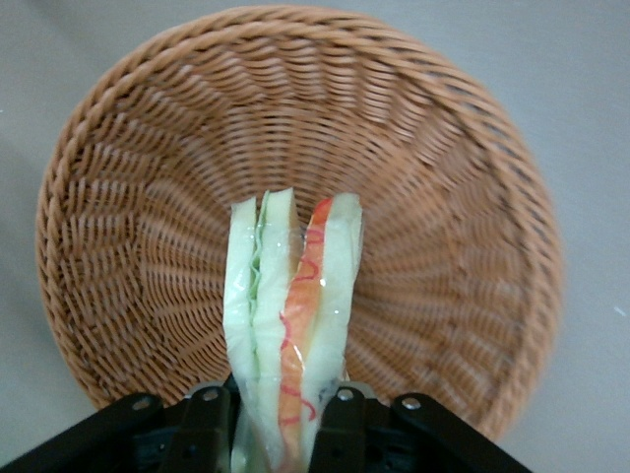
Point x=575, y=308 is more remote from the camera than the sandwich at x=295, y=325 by 118 millimetres.
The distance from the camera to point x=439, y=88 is 173 millimetres.
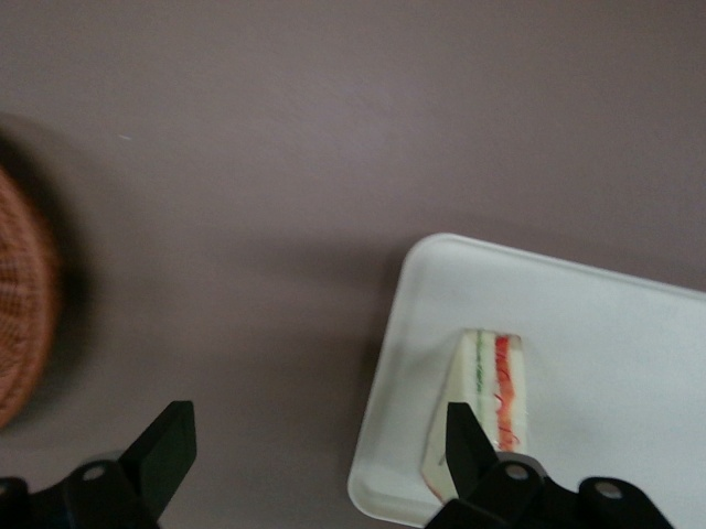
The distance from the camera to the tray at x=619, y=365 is 362 millimetres.
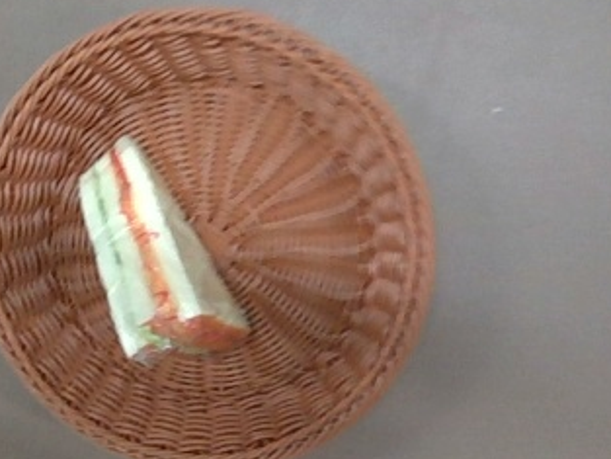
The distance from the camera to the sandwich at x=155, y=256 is 432 millimetres.
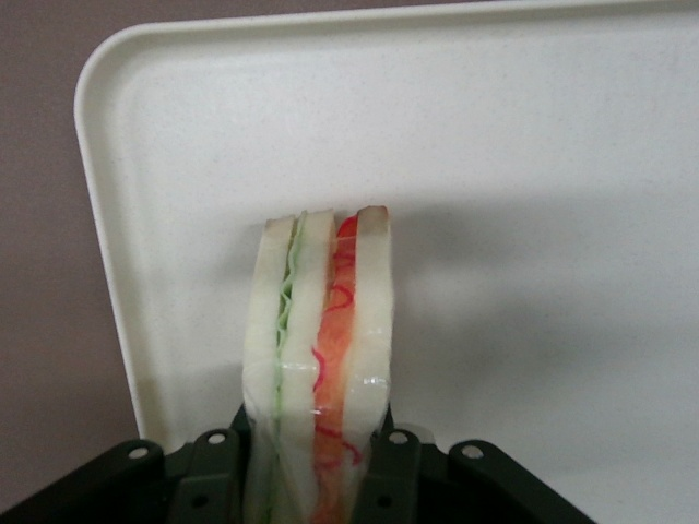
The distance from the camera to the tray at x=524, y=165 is 175 millimetres.
